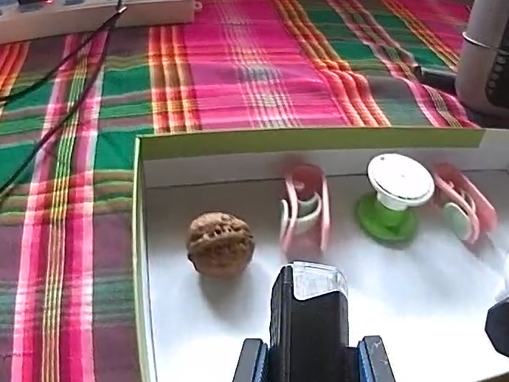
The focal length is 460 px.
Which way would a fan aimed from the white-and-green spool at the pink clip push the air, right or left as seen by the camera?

left

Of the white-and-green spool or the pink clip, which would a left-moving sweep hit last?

the pink clip

